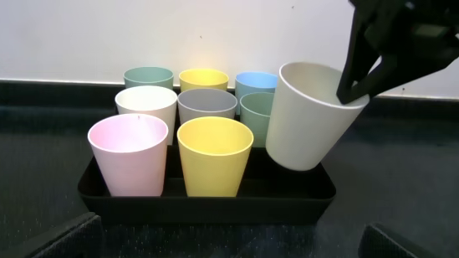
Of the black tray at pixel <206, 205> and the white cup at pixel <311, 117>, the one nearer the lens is the white cup.
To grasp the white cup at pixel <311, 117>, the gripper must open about 68mm.
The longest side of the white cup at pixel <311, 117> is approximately 99mm.
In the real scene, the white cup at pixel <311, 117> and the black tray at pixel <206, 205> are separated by 128mm, point to point.
